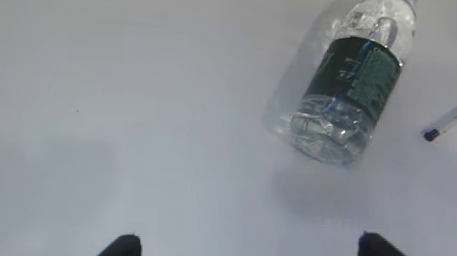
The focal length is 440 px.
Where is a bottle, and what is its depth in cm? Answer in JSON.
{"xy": [342, 104], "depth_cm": 31.1}
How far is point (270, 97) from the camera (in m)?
0.371
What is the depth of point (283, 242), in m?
0.341
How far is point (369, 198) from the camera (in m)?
0.355
